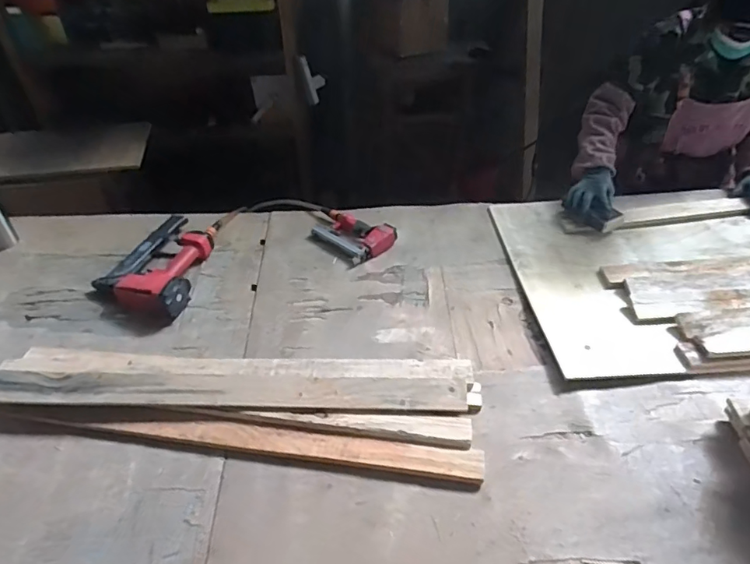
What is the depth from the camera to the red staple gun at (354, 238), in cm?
138.3
